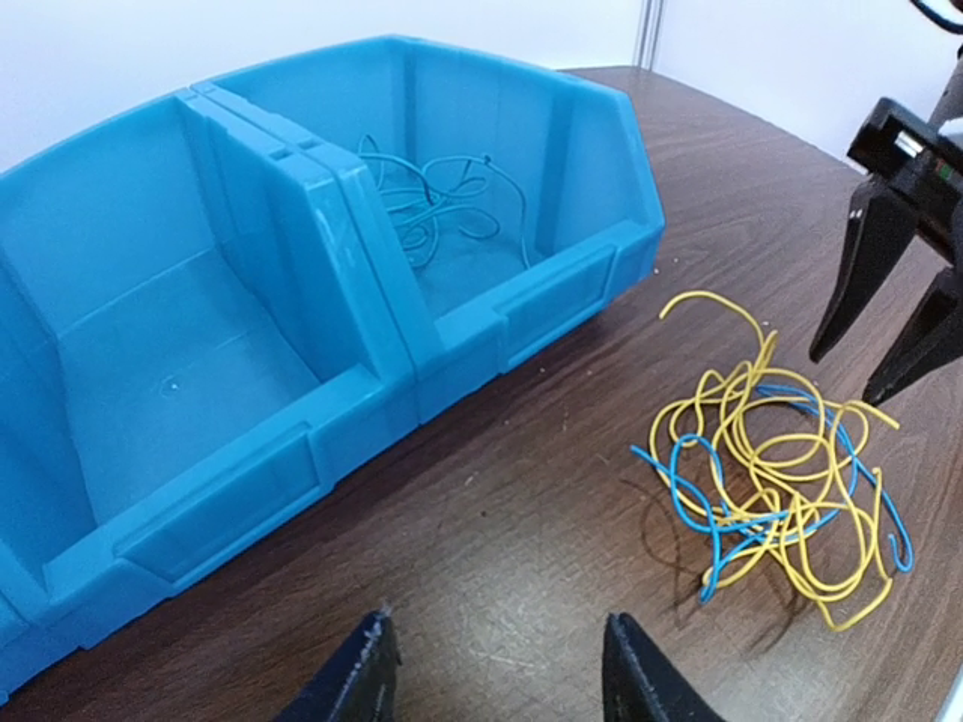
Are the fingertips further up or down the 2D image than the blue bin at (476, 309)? down
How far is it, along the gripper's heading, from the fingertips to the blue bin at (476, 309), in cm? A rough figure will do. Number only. 12
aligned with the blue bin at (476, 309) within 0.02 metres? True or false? false
